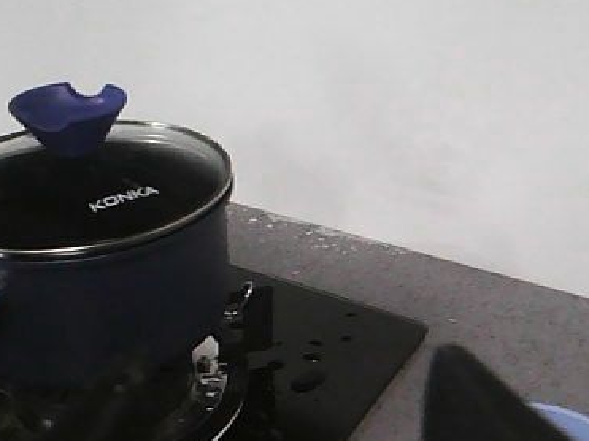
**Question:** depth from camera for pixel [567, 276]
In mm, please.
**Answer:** 595 mm.

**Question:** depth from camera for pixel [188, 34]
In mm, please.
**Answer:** 673 mm.

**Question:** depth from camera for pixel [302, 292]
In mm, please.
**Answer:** 580 mm.

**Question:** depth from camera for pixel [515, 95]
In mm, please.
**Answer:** 552 mm.

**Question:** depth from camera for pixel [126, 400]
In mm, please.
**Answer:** 98 mm.

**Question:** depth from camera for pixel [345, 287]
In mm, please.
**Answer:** 596 mm.

